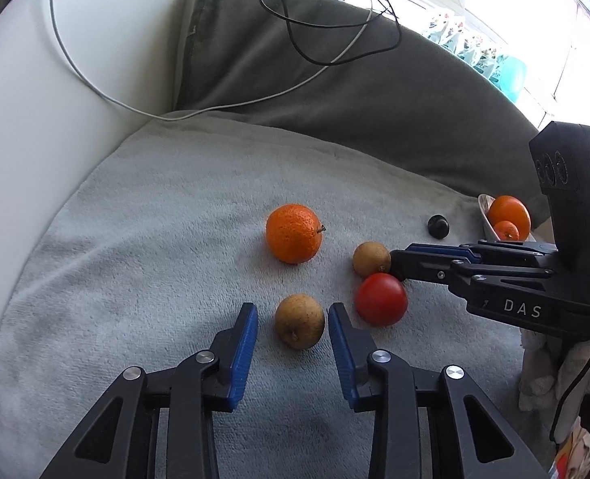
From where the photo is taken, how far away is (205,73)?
0.841 ft

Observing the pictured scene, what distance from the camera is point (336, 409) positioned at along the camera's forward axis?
0.328 feet

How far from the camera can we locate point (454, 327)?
155mm

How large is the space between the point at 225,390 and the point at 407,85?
14.20 inches

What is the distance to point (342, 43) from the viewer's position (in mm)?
230

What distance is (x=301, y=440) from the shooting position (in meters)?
0.086

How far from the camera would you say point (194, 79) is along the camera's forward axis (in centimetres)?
26.1

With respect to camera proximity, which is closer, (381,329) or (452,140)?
(381,329)

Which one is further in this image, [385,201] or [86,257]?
[385,201]

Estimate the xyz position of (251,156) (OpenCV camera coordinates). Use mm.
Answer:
(-41, -81, 229)

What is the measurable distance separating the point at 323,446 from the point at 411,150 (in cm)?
37.4

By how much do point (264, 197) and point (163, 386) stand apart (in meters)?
0.155

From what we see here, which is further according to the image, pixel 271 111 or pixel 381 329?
pixel 271 111

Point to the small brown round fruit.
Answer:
[300,321]

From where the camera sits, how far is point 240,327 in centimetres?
9.2

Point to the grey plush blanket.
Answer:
[156, 228]

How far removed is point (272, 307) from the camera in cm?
13.2

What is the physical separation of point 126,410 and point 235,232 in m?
0.129

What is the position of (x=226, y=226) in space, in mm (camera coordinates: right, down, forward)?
(-46, -9, 162)
